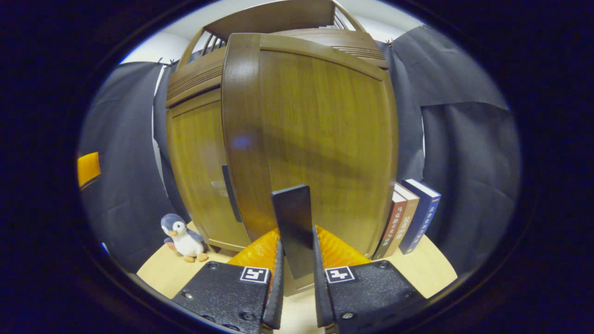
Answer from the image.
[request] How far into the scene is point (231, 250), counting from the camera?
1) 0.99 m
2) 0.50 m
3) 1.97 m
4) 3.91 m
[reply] 2
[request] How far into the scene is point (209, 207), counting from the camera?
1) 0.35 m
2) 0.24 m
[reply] 1
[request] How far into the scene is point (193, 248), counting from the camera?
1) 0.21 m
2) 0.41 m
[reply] 2
